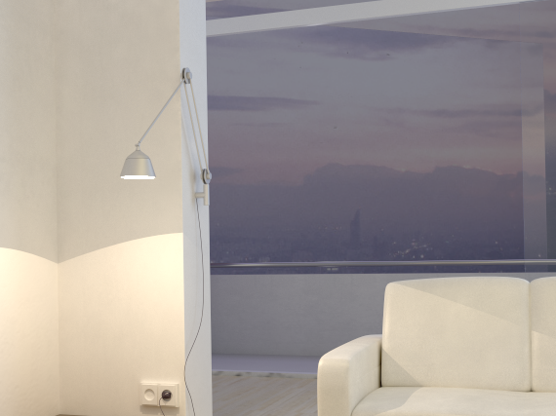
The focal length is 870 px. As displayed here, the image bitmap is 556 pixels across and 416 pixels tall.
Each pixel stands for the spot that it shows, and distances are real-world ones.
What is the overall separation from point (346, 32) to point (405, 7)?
5.38 metres

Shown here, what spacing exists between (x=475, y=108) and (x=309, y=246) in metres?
3.29

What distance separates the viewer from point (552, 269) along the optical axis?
6.19 m

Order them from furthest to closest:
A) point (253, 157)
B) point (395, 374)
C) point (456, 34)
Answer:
point (456, 34) > point (253, 157) > point (395, 374)

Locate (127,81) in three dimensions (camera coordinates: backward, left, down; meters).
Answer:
(-4.35, 0.76, -0.64)

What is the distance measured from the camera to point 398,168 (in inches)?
475

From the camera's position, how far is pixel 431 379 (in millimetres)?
3811

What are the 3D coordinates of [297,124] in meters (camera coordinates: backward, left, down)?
(-11.52, -0.26, -1.11)

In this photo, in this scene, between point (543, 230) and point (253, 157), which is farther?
point (253, 157)

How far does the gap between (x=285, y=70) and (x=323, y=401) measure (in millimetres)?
8491

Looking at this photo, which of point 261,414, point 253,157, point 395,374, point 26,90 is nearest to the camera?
point 395,374

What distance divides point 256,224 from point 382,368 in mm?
7369

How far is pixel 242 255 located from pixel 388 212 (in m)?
2.23

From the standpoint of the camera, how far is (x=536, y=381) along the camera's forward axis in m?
3.71

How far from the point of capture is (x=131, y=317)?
4290 millimetres

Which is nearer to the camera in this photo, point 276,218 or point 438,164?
point 276,218

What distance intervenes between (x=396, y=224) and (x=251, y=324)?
4527 mm

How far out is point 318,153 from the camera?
38.1 ft

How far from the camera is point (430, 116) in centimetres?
1232

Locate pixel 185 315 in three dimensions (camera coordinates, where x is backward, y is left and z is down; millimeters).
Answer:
(-4224, 454, 528)

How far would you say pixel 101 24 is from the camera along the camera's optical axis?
14.5ft

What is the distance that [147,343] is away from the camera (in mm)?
4257

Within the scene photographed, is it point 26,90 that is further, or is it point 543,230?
point 543,230
